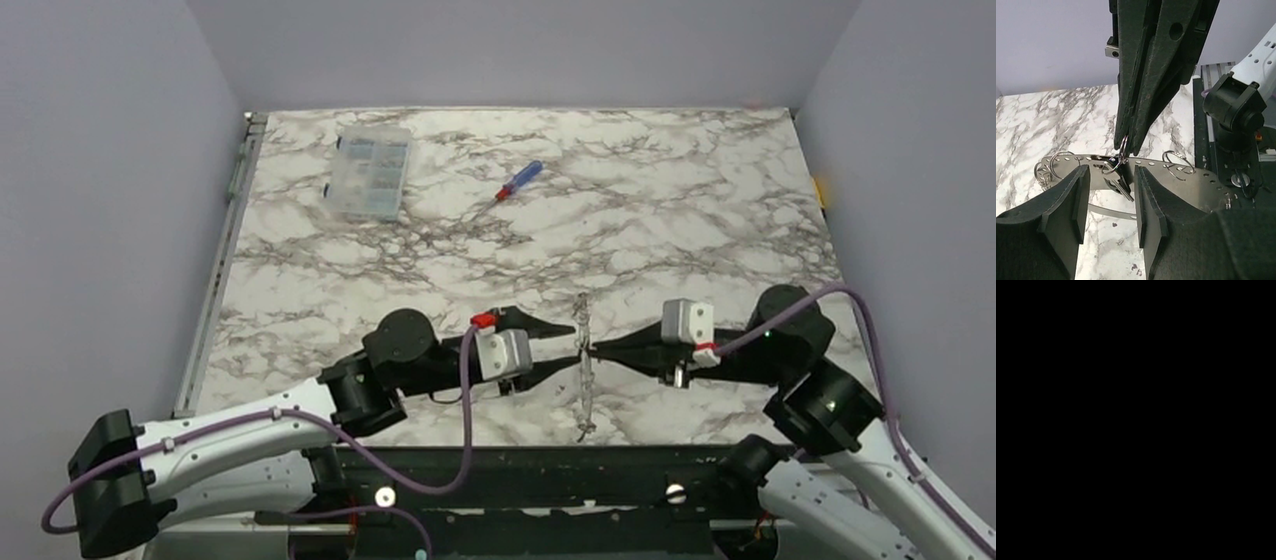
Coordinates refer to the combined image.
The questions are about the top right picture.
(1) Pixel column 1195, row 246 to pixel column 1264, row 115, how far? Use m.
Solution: around 0.546 metres
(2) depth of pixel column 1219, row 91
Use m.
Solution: around 0.385 metres
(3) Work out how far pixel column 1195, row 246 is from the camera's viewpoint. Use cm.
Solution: around 5.0 centimetres
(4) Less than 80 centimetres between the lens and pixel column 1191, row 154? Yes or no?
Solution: yes
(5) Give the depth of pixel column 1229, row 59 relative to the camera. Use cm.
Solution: around 66.8 centimetres
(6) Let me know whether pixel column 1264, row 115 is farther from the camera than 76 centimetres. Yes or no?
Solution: no
